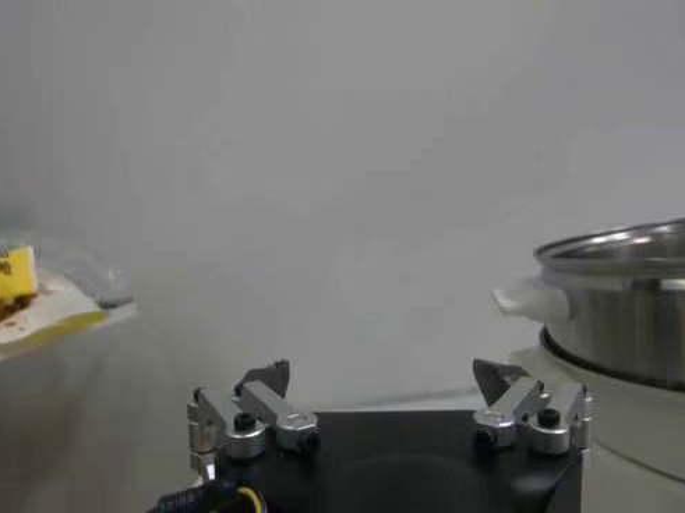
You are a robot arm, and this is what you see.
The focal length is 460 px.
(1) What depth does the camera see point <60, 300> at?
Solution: around 54.1 cm
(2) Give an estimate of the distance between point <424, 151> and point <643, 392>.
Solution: around 45.1 cm
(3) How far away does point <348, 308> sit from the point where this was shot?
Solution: around 68.2 cm
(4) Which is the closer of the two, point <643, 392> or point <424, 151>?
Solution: point <643, 392>
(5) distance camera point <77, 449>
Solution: around 78.2 cm
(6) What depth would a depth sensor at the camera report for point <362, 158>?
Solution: around 65.8 cm
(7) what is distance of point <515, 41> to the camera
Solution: around 60.8 cm
